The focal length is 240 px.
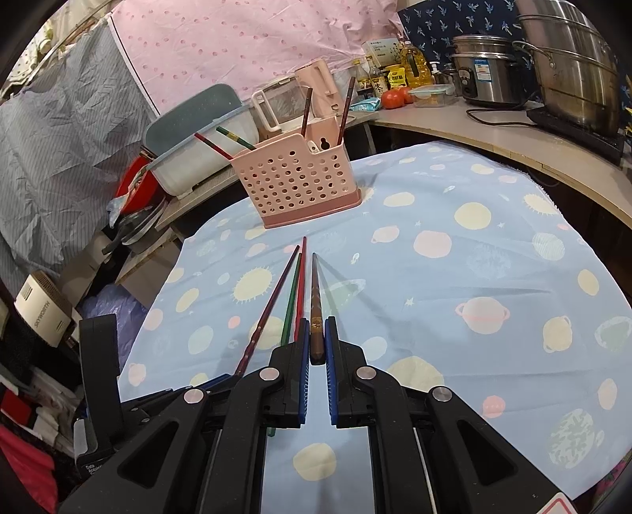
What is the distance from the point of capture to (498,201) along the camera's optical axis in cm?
27.1

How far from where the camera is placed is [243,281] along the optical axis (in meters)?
0.347

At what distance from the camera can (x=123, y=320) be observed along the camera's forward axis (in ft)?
2.555

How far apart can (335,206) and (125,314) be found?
98.6 centimetres

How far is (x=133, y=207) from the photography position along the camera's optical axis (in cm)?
72.7

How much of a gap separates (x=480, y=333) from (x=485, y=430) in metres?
0.157

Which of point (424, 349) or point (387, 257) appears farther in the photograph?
point (387, 257)

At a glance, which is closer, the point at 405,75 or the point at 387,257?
the point at 387,257

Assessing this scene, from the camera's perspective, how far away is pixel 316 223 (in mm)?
395

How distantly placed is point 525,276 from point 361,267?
0.189 meters

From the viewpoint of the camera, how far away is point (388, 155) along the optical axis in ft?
1.733

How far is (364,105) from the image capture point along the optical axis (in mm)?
812

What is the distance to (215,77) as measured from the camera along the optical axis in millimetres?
713

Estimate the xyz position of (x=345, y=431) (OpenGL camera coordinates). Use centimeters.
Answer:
(2.1, -12.6, -15.6)

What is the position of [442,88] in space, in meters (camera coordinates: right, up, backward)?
(0.422, 0.602, -0.586)

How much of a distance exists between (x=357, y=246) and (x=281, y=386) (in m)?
0.255

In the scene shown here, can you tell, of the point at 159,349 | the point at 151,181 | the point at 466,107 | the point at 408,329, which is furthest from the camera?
the point at 151,181
